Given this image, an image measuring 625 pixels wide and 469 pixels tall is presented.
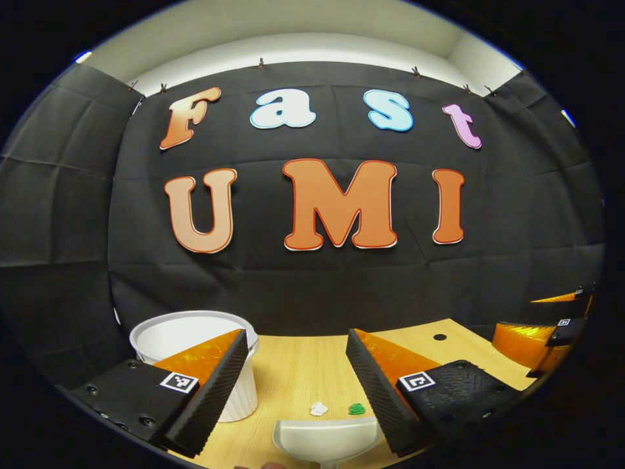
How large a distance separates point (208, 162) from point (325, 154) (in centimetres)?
36.8

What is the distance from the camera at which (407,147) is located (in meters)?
0.554

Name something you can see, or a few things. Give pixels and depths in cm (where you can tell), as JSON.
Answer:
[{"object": "white ribbed garbage bin", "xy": [190, 339]}, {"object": "white scrap", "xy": [319, 410]}, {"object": "pale wooden worktop", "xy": [294, 371], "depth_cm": 40.1}, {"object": "green scrap", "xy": [357, 410]}, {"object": "white dustpan", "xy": [327, 439]}]

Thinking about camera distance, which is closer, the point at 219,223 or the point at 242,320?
the point at 242,320

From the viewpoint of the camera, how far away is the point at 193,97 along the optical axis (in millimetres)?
581

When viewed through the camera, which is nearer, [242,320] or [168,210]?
[242,320]

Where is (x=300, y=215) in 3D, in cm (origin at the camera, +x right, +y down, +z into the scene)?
(-3.2, -5.7, 55.2)

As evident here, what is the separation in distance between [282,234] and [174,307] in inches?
18.76

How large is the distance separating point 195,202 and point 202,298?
1.139ft

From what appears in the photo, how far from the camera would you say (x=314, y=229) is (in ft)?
1.815

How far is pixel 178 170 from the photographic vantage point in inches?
22.02

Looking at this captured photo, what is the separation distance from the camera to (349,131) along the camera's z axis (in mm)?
559

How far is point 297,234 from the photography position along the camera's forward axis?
0.552 meters

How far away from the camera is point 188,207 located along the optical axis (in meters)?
0.550

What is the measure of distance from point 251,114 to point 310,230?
19.27 inches

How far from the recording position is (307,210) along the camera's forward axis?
55.2cm

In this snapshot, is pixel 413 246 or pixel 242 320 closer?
pixel 242 320

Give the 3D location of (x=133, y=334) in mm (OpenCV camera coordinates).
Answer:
(-260, 170, 182)
